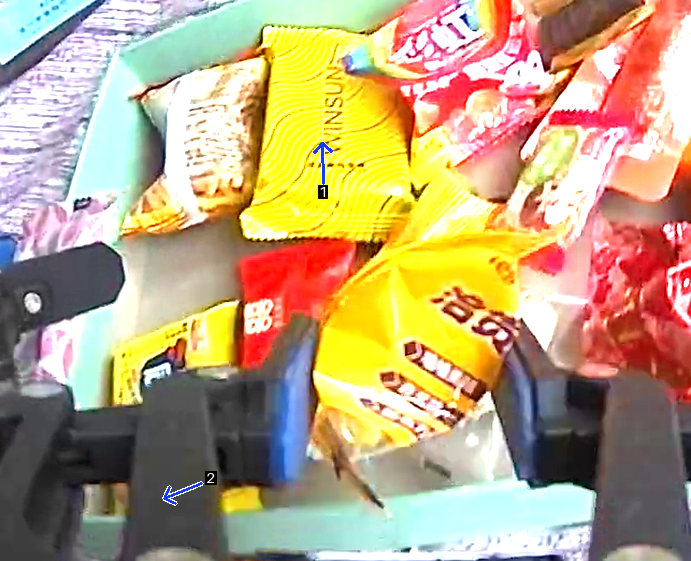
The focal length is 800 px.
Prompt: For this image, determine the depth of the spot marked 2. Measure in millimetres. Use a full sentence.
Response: The camera sees the spot marked 2 at a depth of 71 mm.

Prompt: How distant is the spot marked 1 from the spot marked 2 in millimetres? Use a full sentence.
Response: Measured in 3D, the distance from the spot marked 2 to the spot marked 1 is 255 mm.

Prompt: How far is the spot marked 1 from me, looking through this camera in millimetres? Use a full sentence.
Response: Along the camera's viewing axis, the spot marked 1 is 314 mm out.

